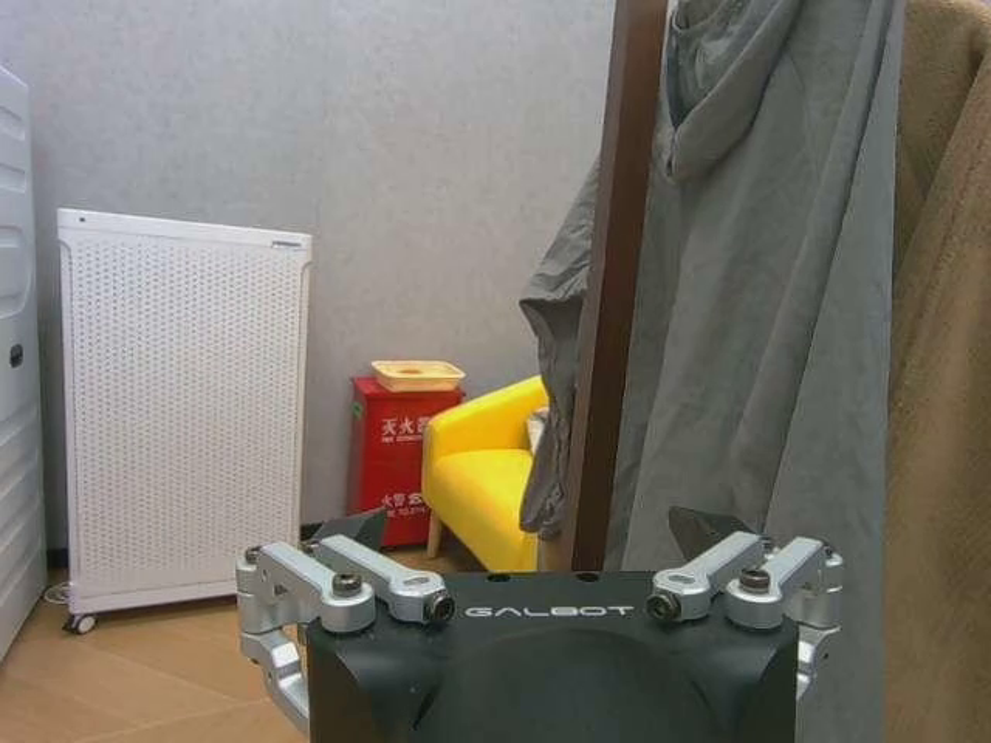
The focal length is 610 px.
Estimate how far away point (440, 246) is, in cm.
218.6
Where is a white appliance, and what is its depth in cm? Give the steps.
Pixel: (183, 313)
Edges: (185, 223), (185, 599)
Apparent span = 599 − 223 = 376 px
Physical span ≈ 102.3 cm
Depth = focal length × physical span ÷ apparent span = 610 × 102.3 ÷ 376 = 166.0 cm
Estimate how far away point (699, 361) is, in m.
0.610
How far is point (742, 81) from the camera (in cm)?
55.6
